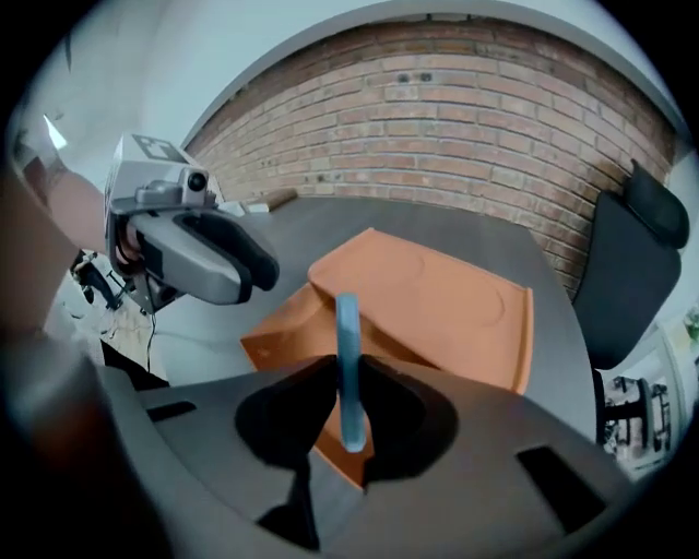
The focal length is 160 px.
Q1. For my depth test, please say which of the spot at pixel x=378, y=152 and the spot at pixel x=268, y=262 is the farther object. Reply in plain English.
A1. My answer is the spot at pixel x=378, y=152.

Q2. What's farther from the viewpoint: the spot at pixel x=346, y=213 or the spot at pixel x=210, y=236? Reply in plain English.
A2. The spot at pixel x=346, y=213.

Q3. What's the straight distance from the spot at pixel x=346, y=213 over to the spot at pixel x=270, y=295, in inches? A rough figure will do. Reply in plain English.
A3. It's about 15 inches.

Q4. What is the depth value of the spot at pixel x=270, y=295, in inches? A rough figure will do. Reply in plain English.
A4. That's 11 inches.

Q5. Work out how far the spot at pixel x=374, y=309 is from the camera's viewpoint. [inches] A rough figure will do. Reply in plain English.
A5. Its depth is about 6 inches.

